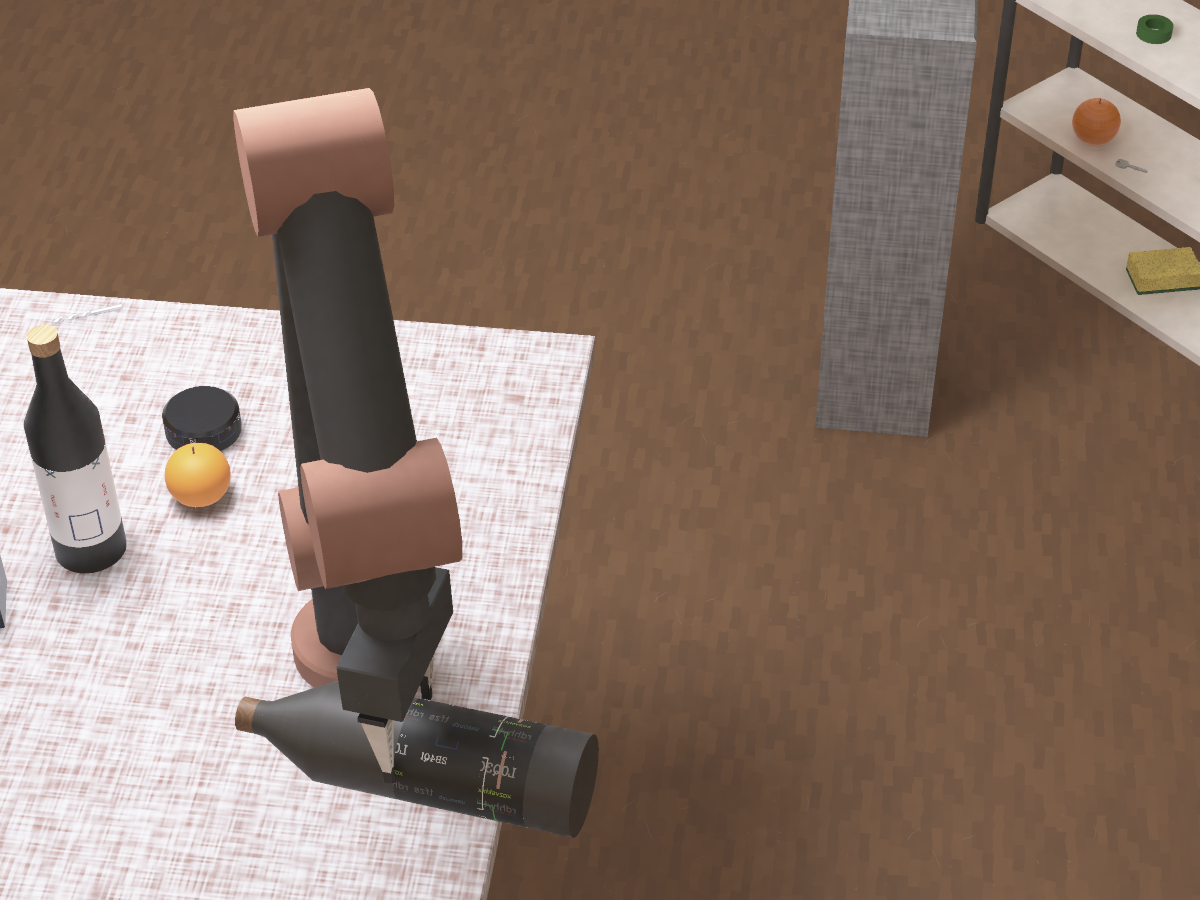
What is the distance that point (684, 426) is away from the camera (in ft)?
12.230

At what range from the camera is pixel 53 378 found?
7.538 feet

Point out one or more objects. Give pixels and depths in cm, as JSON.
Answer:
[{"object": "can", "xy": [202, 418], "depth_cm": 257.8}]

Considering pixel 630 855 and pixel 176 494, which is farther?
pixel 630 855

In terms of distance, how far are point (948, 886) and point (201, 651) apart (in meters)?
1.180

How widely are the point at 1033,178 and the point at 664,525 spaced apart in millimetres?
1100

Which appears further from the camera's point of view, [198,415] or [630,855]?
[630,855]

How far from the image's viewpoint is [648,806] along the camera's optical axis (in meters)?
3.184

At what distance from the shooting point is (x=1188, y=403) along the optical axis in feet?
12.330

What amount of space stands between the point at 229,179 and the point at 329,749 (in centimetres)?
239.6

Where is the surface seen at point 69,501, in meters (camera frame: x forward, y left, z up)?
(2.383, 0.542, -0.053)

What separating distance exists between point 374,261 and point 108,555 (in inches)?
30.78

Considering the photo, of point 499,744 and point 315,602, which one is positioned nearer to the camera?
point 499,744

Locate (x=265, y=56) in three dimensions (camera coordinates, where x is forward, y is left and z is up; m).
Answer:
(4.482, 0.643, 0.756)

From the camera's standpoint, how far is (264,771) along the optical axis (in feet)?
7.436

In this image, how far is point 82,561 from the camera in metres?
2.445

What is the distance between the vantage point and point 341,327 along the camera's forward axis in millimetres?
1776

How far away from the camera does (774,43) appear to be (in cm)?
450.1
